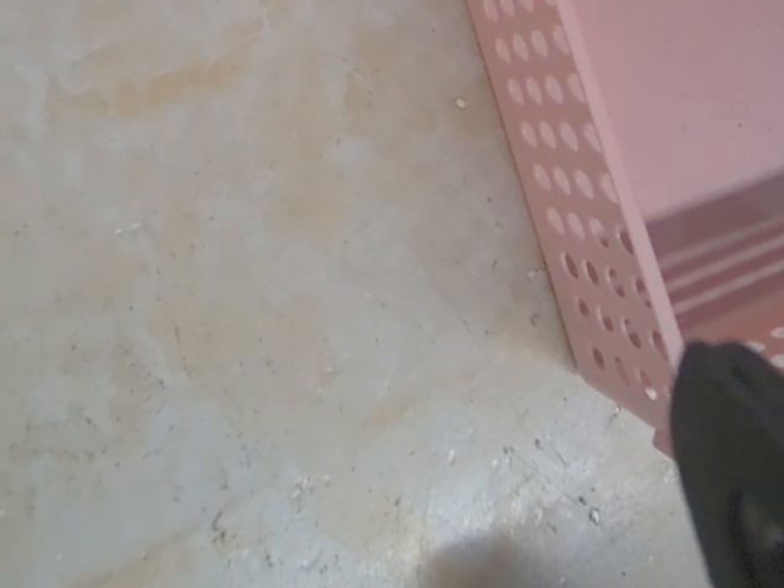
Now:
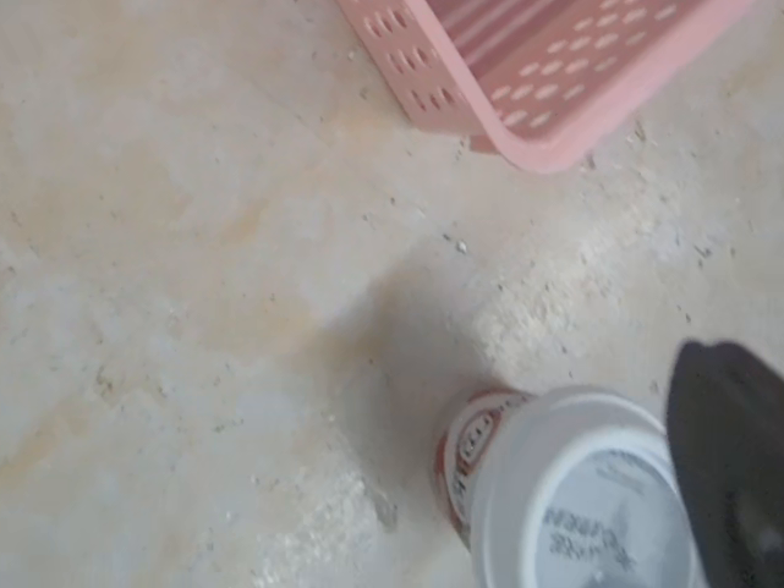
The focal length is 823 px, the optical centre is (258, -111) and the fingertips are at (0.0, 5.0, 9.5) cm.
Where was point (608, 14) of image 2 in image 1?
out of view
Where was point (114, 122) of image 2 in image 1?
[290, 267]
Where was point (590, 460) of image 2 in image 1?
out of view
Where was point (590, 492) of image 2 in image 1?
out of view
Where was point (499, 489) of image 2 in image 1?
out of view
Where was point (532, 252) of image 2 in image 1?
[662, 548]
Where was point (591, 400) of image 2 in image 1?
out of view
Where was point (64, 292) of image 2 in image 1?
[203, 424]
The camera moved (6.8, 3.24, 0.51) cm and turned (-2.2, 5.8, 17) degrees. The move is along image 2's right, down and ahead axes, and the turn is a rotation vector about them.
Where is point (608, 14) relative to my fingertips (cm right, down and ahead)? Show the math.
Match in image 1: out of view, so can't triangulate
Depth by eye ~ 30.7 cm
Right of the camera ~ 13.0 cm
Down from the camera ~ 4.3 cm
Offset = (right, down, depth) - fingertips = (13.0, 4.3, 30.7) - (0.0, 5.0, 9.5) = (13.0, -0.7, 21.2) cm
Between the fingers? no
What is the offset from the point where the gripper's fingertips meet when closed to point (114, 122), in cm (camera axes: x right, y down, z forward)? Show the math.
Match in image 1: (290, 267)
Lens distortion: small
Corrected for the turn = (290, 267) rotated by (2.2, -5.8, -17) degrees = (310, 215)
Disparity in x = 310 - 114 = 196 px
Pixels from centre = 310 - 258 = 52 px
Depth = (focal length * move right - pixels from centre * move ahead) / disparity = (823 * 6.8 - 52 * 0.51) / 196 = (5596.4 - 26.52) / 196 = 5569.88 / 196 = 28.4 cm
Right of the camera ~ -5.0 cm
Down from the camera ~ 7.5 cm
Offset = (right, down, depth) - fingertips = (-5.0, 7.5, 28.4) - (0.0, 5.0, 9.5) = (-5.0, 2.5, 18.9) cm
Between the fingers? no
